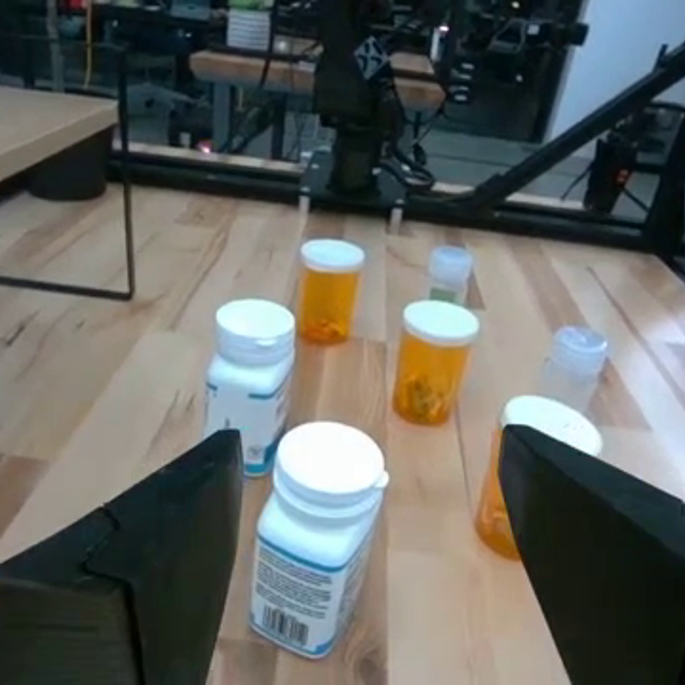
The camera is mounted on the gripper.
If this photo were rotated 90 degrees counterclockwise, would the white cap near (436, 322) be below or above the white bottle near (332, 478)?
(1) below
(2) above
2

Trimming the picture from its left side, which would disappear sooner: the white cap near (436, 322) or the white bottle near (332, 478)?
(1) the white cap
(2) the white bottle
2

